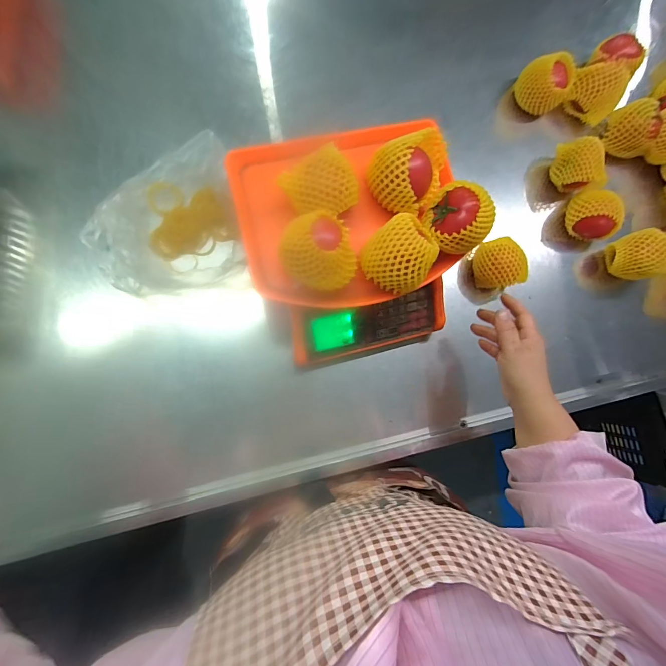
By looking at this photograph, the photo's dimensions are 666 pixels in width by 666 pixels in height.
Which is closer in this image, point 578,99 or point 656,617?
point 656,617

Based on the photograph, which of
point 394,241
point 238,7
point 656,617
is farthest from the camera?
point 238,7

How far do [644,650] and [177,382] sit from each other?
1.692ft

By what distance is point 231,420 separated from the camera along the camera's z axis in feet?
1.70

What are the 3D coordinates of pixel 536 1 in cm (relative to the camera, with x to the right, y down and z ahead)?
(36.8, -59.8, 64.0)

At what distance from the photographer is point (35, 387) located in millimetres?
602

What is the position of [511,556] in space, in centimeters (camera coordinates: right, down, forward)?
(11.4, 14.2, 22.6)

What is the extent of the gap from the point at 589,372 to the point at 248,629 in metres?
0.63

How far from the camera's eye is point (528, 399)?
421 mm

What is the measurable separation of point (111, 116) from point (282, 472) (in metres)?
0.59

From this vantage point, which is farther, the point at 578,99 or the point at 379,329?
the point at 578,99

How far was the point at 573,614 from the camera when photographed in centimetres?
19.4

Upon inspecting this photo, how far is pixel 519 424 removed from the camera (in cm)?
43.8

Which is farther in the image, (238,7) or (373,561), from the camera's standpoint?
(238,7)

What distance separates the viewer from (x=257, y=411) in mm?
527

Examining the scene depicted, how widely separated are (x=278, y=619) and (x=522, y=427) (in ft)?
1.16

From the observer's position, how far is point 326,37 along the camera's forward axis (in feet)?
2.08

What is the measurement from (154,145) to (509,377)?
60.9cm

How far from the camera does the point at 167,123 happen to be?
0.55 metres

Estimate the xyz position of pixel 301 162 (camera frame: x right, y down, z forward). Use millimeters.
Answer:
(-36, -192, 400)

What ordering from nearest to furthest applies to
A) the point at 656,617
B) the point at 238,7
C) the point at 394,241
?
the point at 656,617, the point at 394,241, the point at 238,7

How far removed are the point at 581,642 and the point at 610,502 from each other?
217mm

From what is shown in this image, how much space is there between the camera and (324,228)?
38.3 cm
